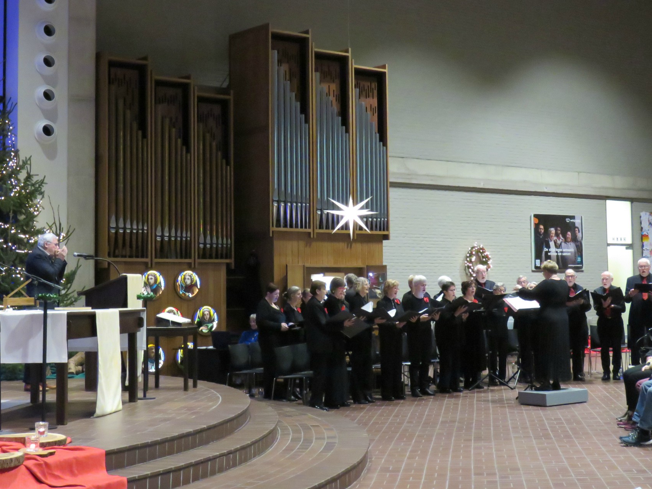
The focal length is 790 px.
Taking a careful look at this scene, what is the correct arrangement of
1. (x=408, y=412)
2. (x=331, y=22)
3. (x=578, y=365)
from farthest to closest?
(x=331, y=22) > (x=578, y=365) > (x=408, y=412)

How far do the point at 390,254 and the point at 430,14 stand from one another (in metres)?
4.85

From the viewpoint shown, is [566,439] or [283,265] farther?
[283,265]

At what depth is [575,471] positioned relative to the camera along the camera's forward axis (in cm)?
604

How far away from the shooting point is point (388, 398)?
1012cm

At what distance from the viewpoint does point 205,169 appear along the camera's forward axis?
11744 millimetres

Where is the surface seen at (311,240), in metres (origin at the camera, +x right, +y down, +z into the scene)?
(-0.23, -0.07, 12.43)

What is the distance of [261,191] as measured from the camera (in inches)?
474

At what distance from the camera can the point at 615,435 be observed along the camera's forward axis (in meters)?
7.52

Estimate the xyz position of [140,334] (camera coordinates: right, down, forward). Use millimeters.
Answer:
(-1630, 786, 6944)

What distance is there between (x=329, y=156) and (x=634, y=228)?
355 inches

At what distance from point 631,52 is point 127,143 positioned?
1275cm

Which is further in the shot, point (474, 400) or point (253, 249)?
point (253, 249)

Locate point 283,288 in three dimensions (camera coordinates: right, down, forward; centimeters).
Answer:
(-65, 66, 1204)

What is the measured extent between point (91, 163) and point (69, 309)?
540 cm

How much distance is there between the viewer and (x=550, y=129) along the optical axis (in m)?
17.3

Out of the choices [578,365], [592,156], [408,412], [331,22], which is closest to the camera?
[408,412]

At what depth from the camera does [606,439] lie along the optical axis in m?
7.35

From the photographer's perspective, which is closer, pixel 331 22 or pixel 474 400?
pixel 474 400

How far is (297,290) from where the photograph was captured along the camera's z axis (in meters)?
10.1

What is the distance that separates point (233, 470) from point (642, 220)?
15300 millimetres

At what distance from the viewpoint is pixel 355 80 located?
1337 centimetres

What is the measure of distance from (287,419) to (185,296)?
408 centimetres
